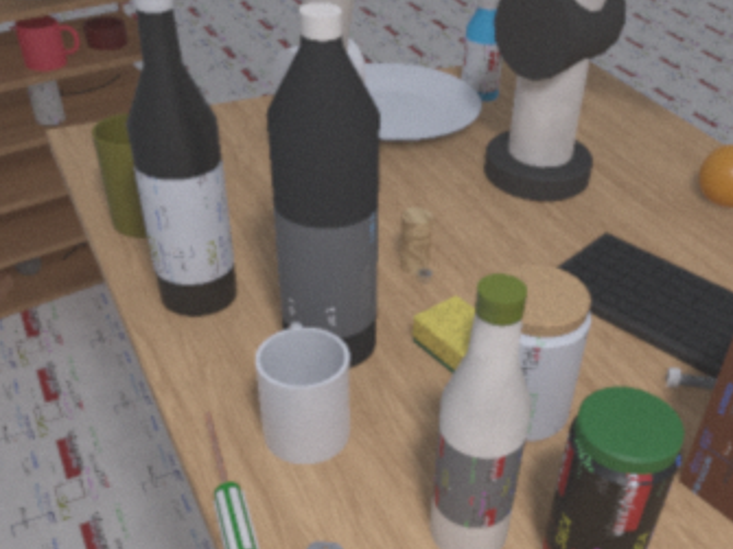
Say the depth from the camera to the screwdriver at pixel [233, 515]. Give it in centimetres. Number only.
60.9
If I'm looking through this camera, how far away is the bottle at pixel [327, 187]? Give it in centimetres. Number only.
65.5
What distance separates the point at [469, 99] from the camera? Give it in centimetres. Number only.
120.7
